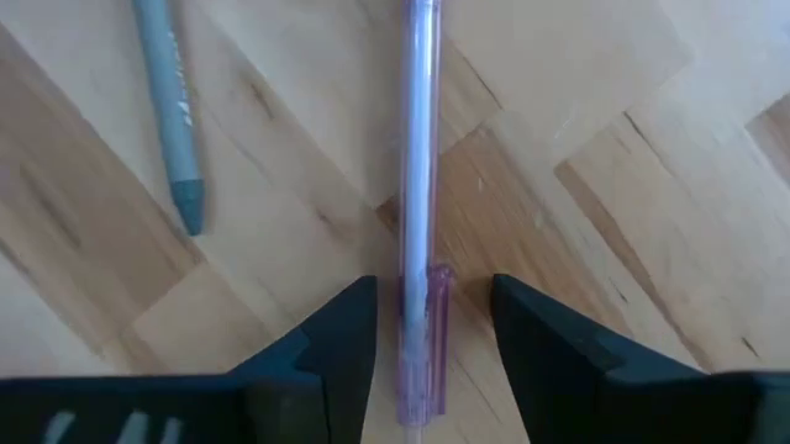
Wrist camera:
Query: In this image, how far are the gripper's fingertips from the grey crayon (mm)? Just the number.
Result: 85
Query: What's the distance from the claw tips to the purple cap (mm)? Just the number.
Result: 17
